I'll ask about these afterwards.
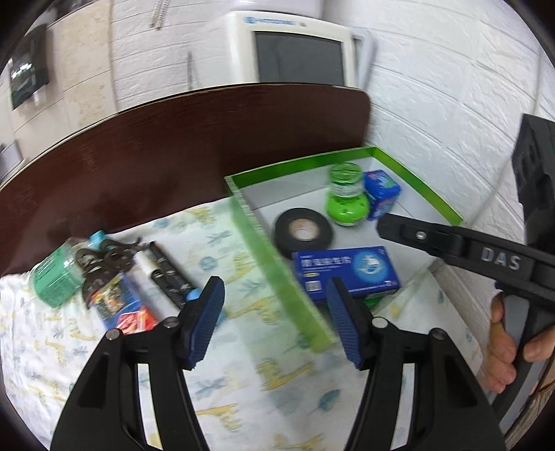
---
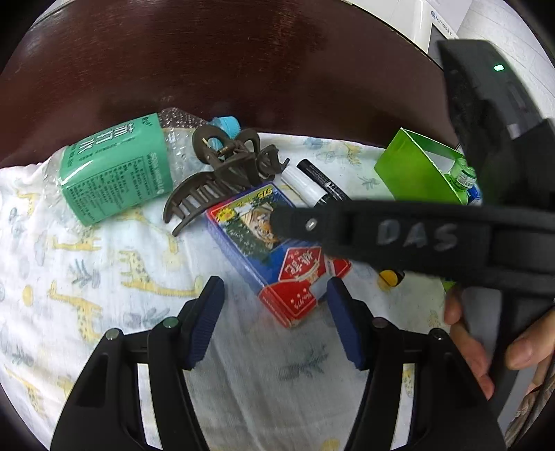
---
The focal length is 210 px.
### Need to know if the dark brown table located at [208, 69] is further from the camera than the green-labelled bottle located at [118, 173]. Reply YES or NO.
YES

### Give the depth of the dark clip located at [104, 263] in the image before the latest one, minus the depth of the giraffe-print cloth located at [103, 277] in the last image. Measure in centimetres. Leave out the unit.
8

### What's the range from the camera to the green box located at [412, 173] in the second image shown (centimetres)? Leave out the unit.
20

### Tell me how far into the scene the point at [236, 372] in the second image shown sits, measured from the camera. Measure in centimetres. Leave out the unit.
9

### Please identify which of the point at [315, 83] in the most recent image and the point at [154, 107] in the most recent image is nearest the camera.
point at [154, 107] in the most recent image

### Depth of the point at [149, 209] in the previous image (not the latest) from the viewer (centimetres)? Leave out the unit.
23

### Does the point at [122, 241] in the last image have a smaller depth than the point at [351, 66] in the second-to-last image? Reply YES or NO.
YES

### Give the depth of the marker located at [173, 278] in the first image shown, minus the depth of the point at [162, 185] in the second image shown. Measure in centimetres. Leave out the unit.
8

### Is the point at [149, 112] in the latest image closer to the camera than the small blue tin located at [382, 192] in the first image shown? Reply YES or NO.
YES

